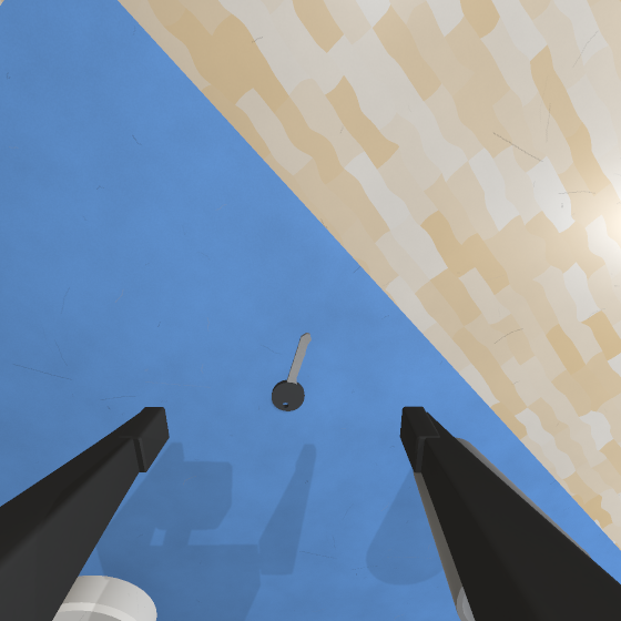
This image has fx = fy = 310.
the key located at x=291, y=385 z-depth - 0.19 meters.
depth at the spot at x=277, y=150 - 0.16 meters.
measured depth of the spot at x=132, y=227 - 0.16 meters.
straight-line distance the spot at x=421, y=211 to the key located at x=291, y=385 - 0.13 meters.
